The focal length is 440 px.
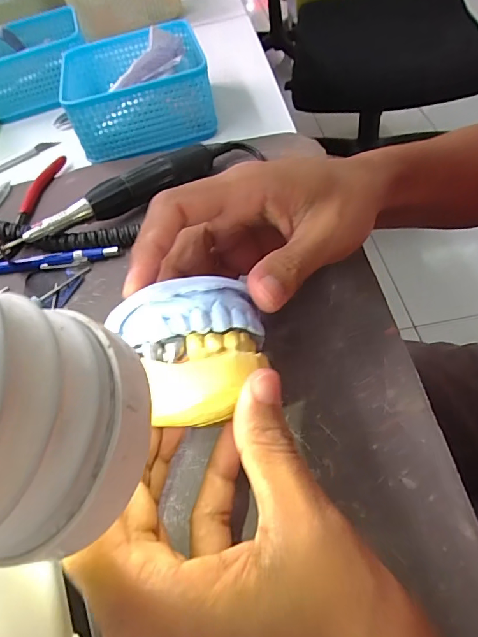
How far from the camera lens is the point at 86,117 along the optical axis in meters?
0.360

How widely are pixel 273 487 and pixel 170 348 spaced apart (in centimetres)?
6.4

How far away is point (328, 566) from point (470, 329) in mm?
1180

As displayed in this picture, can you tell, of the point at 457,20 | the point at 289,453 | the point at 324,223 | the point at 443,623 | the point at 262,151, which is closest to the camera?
the point at 289,453

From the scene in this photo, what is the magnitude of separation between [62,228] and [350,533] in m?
0.281

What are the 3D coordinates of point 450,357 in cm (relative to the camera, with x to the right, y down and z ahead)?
(21.7, 3.9, 46.2)

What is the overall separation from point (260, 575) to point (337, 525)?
0.085ft

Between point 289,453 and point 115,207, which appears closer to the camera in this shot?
point 289,453

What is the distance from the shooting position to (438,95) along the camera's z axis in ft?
3.430

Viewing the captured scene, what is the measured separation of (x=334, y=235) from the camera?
0.669 ft

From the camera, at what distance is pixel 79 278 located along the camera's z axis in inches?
12.09

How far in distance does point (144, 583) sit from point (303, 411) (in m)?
0.125

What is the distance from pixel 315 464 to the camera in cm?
20.9

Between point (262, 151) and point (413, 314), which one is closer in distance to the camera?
point (262, 151)

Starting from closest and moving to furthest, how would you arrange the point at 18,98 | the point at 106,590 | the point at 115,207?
the point at 106,590
the point at 115,207
the point at 18,98

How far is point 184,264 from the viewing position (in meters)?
0.210

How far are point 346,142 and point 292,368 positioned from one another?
4.694ft

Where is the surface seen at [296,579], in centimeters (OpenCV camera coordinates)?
(1.5, 7.1, 12.2)

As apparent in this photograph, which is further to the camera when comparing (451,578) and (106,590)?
(451,578)

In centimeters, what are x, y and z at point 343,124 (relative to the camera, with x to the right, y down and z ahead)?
(33.3, -63.0, 140.2)

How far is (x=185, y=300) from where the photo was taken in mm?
169

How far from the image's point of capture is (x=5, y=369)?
7.9cm

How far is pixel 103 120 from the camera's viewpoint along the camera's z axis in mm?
366
